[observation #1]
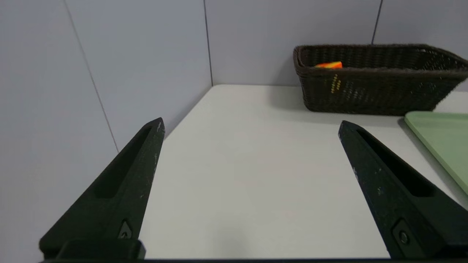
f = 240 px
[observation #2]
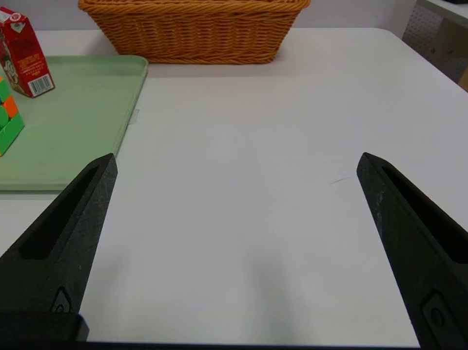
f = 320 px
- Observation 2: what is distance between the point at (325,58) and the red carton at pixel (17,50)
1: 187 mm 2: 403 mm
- 2: 403 mm
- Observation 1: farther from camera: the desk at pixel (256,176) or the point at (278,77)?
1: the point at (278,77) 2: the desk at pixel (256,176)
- 1: the point at (278,77)
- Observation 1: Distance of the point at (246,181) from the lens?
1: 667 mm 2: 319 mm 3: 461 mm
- 2: 319 mm
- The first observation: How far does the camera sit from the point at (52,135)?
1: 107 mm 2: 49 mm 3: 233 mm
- 3: 233 mm
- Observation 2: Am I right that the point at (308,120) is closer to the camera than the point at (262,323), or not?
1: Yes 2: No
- 2: No
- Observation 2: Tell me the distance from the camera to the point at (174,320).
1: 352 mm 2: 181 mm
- 2: 181 mm
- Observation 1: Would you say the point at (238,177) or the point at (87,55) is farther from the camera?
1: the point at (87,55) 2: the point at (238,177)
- 2: the point at (238,177)
